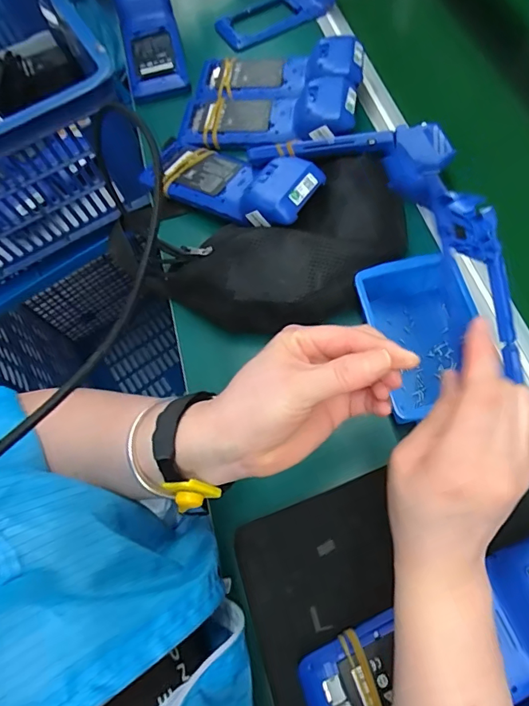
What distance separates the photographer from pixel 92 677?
22.7cm

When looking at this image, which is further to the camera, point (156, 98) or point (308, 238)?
point (156, 98)

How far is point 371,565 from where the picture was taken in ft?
1.178

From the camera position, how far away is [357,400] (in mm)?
285

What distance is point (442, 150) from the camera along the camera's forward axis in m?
0.438

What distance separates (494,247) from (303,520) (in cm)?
26.3

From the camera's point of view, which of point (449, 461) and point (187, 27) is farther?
point (187, 27)

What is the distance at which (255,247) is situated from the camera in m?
0.437

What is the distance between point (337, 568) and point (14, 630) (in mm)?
228

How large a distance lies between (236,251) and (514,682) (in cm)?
39.9

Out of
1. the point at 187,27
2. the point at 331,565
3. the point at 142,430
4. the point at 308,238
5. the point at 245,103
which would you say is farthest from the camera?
the point at 187,27

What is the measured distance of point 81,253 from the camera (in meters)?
0.640

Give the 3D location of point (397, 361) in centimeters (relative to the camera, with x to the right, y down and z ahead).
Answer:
(7.5, 0.4, 24.3)

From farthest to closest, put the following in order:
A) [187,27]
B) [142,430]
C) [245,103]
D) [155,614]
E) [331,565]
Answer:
[187,27], [245,103], [331,565], [142,430], [155,614]

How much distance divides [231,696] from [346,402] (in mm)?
174

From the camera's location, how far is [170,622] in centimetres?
25.5

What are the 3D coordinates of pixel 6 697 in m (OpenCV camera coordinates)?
(-0.101, 0.137, 0.209)

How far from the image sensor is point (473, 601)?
0.236 m

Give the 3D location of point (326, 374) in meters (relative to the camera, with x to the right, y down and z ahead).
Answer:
(0.037, 0.011, 0.248)

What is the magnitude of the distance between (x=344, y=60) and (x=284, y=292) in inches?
13.56

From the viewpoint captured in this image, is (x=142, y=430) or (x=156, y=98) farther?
(x=156, y=98)

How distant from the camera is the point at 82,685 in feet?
0.733

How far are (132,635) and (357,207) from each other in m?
0.374
